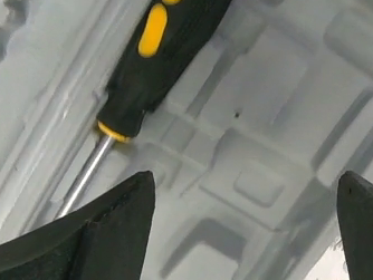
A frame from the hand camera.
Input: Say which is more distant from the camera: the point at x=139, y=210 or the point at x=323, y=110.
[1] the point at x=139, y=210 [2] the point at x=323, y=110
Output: [2]
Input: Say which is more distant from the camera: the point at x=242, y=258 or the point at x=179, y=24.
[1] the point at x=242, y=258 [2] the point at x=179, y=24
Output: [1]
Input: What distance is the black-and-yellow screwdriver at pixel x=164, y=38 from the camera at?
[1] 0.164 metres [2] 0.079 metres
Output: [1]
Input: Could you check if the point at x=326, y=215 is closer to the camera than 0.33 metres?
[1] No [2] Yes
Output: [2]
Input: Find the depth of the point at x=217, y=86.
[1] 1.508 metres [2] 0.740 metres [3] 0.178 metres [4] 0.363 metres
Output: [3]
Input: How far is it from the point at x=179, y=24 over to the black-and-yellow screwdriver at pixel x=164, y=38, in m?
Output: 0.008 metres.
